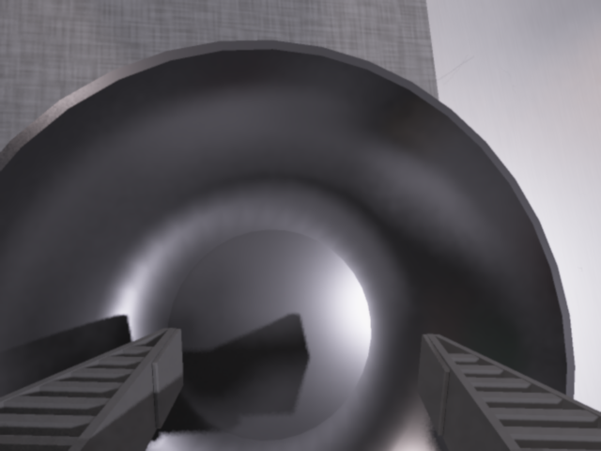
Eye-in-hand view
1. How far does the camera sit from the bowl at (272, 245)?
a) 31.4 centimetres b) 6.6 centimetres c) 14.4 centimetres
c
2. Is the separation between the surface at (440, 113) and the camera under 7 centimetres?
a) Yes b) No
b
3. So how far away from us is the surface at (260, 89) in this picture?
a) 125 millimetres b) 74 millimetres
a
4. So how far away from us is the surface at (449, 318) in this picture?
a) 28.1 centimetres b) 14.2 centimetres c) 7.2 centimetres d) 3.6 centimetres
b
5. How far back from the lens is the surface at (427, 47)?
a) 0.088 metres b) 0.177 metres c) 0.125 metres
b
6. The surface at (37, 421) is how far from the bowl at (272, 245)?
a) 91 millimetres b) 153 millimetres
a
